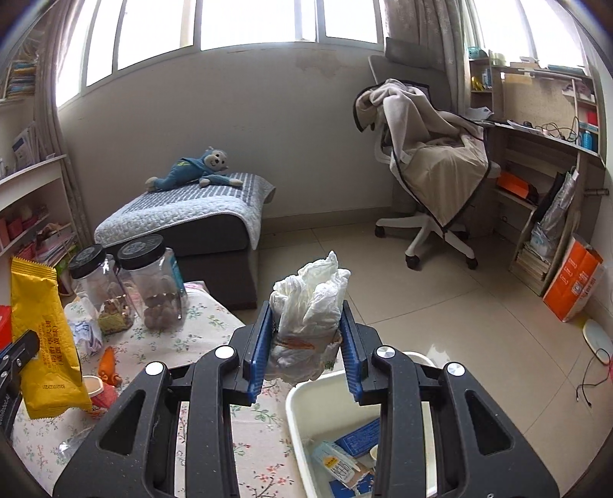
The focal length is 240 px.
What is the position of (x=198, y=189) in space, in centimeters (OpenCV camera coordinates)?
(-38.0, -21.6, 75.0)

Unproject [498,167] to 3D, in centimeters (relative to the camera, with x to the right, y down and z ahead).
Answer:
(82.8, -36.0, 72.7)

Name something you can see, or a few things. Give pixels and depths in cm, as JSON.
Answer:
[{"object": "crumpled white tissue wad", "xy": [310, 307], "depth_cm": 9.7}, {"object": "white bin", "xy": [303, 406], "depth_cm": 28.1}]

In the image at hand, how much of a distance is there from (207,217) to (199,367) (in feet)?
1.874

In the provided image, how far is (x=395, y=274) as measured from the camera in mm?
936

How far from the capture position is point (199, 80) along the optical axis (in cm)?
84.5

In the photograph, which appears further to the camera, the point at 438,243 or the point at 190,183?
the point at 438,243

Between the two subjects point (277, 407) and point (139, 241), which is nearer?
point (277, 407)

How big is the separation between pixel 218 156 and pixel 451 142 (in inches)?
38.33

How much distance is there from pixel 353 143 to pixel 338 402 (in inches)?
47.62

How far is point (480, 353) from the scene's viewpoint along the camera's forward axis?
0.543 metres

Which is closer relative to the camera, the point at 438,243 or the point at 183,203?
the point at 183,203

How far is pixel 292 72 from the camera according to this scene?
0.934m

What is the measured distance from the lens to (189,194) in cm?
70.0

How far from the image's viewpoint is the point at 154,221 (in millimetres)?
572

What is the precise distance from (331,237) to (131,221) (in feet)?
3.101

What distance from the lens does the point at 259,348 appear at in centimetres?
8.1

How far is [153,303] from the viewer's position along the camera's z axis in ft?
1.118
